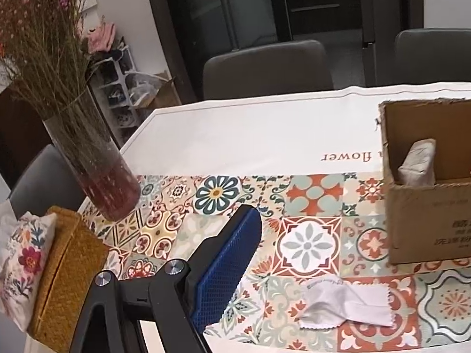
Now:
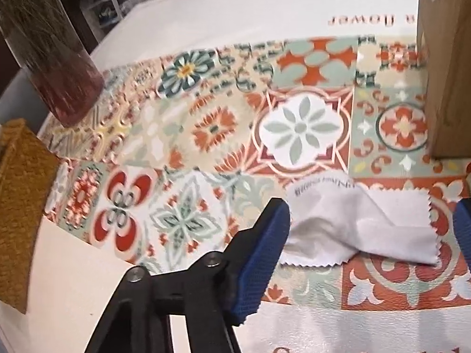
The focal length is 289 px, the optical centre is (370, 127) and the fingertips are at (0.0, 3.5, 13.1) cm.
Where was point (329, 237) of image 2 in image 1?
[328, 312]
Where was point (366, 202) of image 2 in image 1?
[349, 292]
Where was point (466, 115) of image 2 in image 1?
[404, 244]
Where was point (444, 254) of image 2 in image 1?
[398, 320]
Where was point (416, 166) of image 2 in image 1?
[381, 269]
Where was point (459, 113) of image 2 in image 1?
[400, 243]
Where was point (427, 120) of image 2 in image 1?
[388, 240]
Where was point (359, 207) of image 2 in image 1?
[346, 295]
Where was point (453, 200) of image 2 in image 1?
[404, 289]
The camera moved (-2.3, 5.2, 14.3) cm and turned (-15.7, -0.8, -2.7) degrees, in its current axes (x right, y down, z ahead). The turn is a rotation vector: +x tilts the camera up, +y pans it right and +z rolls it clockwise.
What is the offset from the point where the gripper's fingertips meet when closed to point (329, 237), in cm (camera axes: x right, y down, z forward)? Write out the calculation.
Same point in image 1: (328, 312)
Lens distortion: too large to triangulate
Depth by eye ≈ 18.1 cm
Right of the camera ≈ -2.7 cm
Down from the camera ≈ 7.2 cm
Offset = (right, down, depth) - fingertips = (-2.7, 7.2, 18.1) - (0.0, 3.5, 13.1) = (-2.7, 3.7, 5.0) cm
Between the fingers? no
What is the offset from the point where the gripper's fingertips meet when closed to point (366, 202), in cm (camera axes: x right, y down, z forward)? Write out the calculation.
Same point in image 1: (349, 292)
Lens distortion: too large to triangulate
Depth by eye ≈ 19.3 cm
Right of the camera = (x - centre x) · depth / focal length = (366 - 370) · 19.3 / 289 = -0.3 cm
Down from the camera = (y - centre y) · depth / focal length = (202 - 127) · 19.3 / 289 = 5.0 cm
Offset = (right, down, depth) - fingertips = (-0.3, 5.0, 19.3) - (0.0, 3.5, 13.1) = (-0.3, 1.5, 6.2) cm
Between the fingers? no
